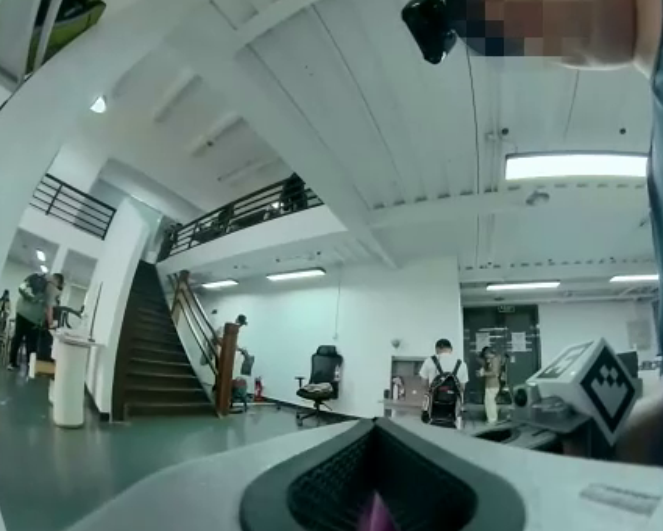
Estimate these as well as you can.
(1) If I'm looking through this camera, how far away is point [579, 327] (metres)? Reply in plain English.
Solution: About 3.25 meters from the camera.
(2) Depth to point [542, 313], please. [metres] Reply in plain English.
Solution: 3.84 meters.
(3) Report the depth value at point [456, 222]. [metres] Reply in plain English.
Solution: Approximately 2.56 meters.
(4) camera to point [568, 242] distance pls
[metres] Reply in plain English.
Solution: Looks like 2.32 meters.
(5) Pick the farther one: point [308, 392] or point [364, 327]. Reply in plain English.
Solution: Point [364, 327] is further away.
(6) Give the depth of point [301, 416] relative to the camera. [metres] Reply in plain English.
Solution: About 3.06 meters.
